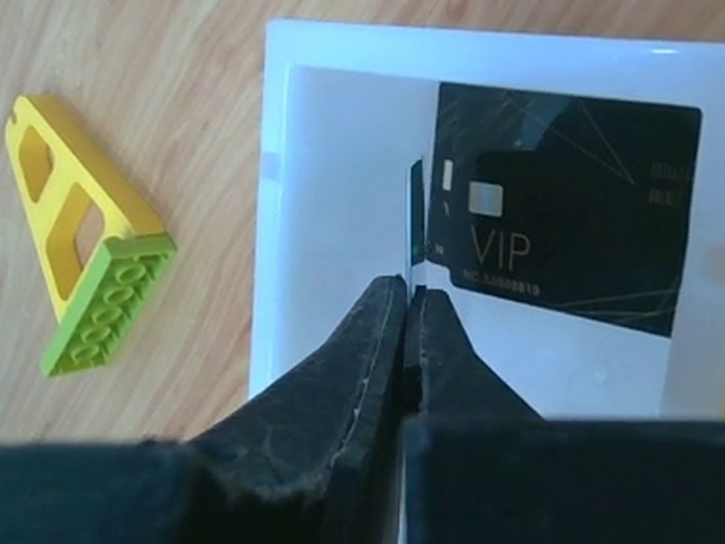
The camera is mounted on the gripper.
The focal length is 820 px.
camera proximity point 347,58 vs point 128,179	Point 347,58
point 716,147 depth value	0.122 m
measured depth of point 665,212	0.182 m
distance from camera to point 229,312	0.357 m
